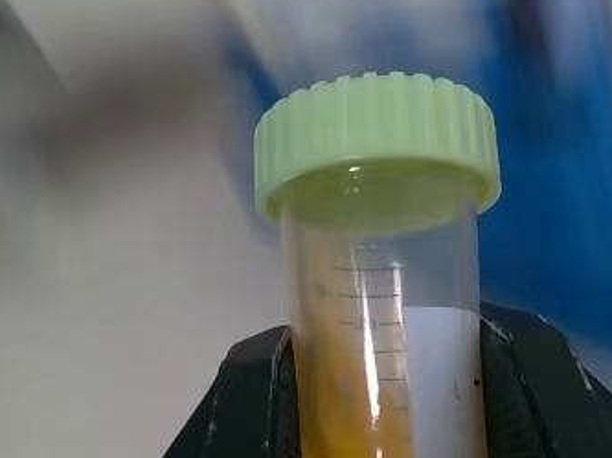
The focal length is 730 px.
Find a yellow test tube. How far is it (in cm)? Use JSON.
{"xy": [377, 168], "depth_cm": 8.9}
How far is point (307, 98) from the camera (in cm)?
9.0
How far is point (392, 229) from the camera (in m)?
0.091
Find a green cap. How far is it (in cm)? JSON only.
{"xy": [414, 118], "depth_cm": 8.8}
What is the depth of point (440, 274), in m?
0.092
